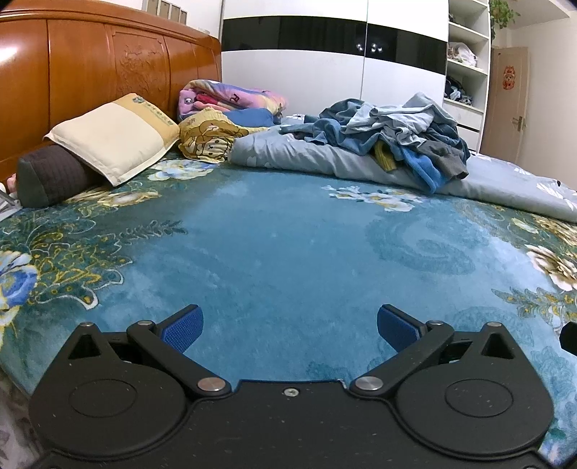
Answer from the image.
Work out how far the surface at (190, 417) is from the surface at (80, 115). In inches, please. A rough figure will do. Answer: 35
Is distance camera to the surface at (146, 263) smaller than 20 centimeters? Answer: nope
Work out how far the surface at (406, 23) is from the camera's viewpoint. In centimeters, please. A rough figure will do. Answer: 135
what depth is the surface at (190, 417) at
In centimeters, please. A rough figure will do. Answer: 5
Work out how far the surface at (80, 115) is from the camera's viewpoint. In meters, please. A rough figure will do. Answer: 0.54
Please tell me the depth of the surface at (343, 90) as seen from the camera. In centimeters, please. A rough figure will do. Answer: 169
